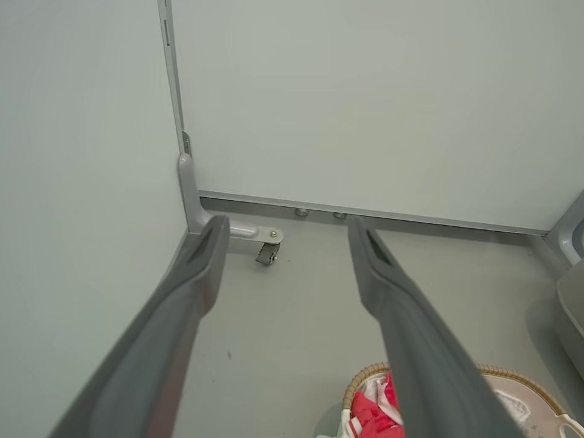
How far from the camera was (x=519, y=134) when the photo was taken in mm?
608

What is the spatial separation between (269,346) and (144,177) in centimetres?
36.2

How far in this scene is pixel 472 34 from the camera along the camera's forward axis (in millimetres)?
490

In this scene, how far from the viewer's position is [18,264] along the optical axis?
0.703ft

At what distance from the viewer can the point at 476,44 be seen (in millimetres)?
500

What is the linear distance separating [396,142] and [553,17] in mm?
316

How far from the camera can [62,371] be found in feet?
0.92

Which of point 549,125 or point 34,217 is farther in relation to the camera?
point 549,125

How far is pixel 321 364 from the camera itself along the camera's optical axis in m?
0.54

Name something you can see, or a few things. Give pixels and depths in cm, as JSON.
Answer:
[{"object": "clothing", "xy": [371, 410], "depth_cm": 36.3}]

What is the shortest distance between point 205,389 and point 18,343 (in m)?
0.32

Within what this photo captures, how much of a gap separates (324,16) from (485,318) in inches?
26.70

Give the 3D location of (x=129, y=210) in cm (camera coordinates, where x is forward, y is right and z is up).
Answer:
(37.5, -20.9, 1.1)

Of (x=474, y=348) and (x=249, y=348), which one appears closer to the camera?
(x=249, y=348)

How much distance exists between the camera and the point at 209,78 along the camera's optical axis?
546mm

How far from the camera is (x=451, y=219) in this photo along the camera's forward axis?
0.76 metres

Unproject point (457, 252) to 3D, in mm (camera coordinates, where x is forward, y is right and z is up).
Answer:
(792, 435, -87)

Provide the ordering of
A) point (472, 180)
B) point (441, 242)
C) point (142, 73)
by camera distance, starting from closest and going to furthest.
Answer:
1. point (142, 73)
2. point (472, 180)
3. point (441, 242)
